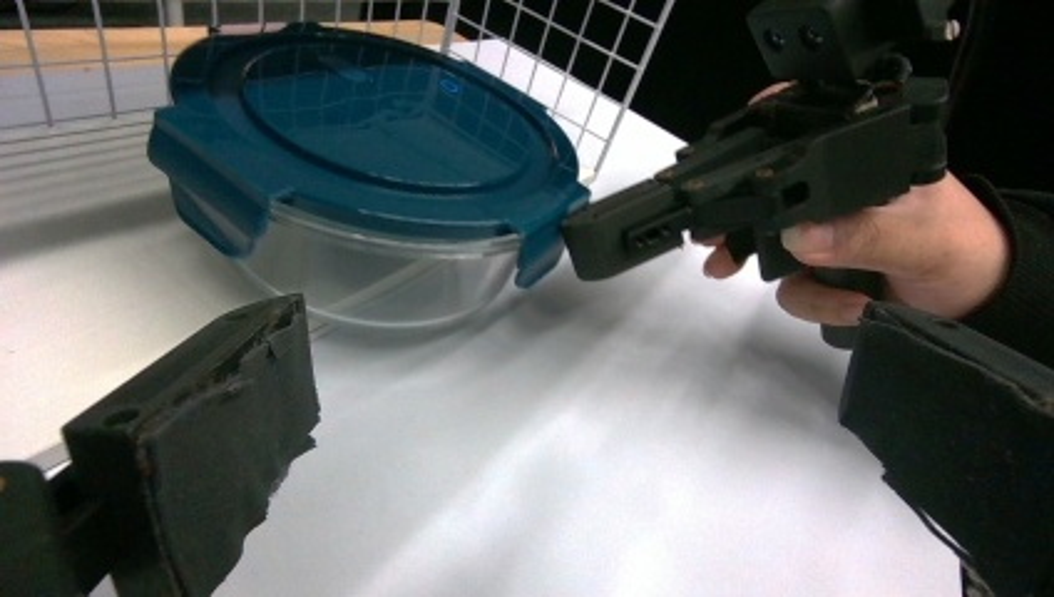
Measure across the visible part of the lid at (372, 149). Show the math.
Actual size ~ 14.4 cm
Endpoints: (154, 127), (574, 170)
Size in the image = sqrt((574 - 154)**2 + (170 - 127)**2) = 422 px
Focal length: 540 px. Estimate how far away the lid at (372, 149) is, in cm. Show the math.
Distance from the camera = focal length * actual size / size in the image = 540 * 14.4 / 422 = 18.4 cm
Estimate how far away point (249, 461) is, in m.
0.066
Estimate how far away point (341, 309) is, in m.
0.184
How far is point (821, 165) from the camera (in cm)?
17.2
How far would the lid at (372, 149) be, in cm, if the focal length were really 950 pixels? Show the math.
Distance from the camera = focal length * actual size / size in the image = 950 * 14.4 / 422 = 32.4 cm
